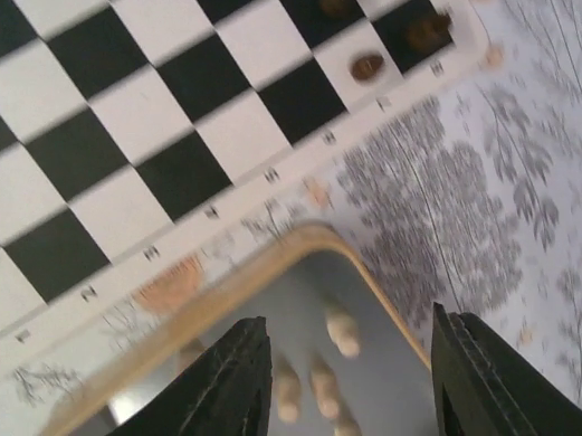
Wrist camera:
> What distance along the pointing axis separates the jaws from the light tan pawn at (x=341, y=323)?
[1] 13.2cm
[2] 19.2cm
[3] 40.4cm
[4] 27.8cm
[1] 13.2cm
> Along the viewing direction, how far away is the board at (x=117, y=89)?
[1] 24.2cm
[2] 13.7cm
[1] 24.2cm
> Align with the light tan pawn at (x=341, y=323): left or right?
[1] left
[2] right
[1] left
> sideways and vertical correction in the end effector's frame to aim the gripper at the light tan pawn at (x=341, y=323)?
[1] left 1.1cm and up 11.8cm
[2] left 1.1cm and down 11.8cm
[2] left 1.1cm and down 11.8cm
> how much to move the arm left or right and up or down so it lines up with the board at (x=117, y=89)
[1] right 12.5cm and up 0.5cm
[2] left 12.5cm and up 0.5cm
[2] left 12.5cm and up 0.5cm
